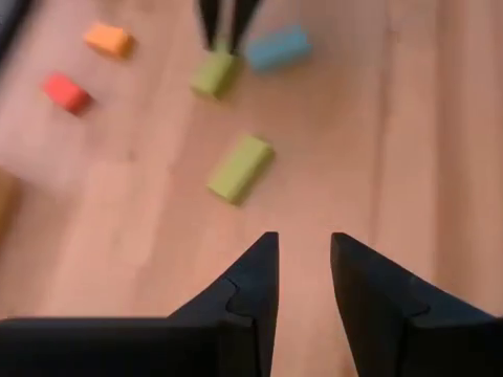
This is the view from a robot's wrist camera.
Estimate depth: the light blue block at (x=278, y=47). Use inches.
13.4 inches
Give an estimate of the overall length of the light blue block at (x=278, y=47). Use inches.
2.6 inches
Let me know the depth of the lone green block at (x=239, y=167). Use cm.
30.3 centimeters
